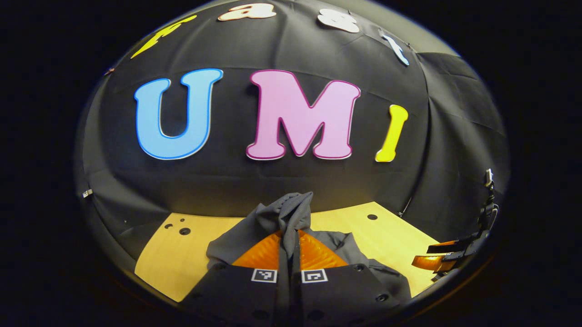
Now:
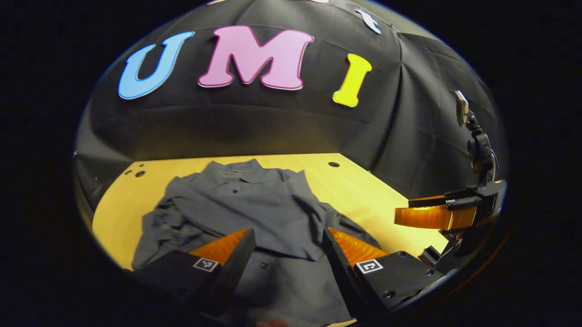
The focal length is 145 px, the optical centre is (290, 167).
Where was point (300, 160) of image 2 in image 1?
[342, 216]
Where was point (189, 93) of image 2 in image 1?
[235, 161]
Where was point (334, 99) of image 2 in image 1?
[377, 159]
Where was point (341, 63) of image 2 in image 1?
[384, 118]
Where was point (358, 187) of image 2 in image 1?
[395, 238]
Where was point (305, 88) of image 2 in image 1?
[353, 154]
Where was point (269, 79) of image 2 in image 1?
[321, 150]
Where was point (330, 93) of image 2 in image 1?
[373, 154]
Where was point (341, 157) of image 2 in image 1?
[376, 206]
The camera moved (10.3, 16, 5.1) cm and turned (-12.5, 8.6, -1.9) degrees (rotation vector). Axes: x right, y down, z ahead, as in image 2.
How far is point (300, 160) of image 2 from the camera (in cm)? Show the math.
Same point in image 1: (342, 216)
Lens distortion: too large to triangulate
Depth ≈ 60.7 cm
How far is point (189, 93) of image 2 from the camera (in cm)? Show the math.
Same point in image 1: (235, 161)
Lens distortion: too large to triangulate
Depth ≈ 33.2 cm
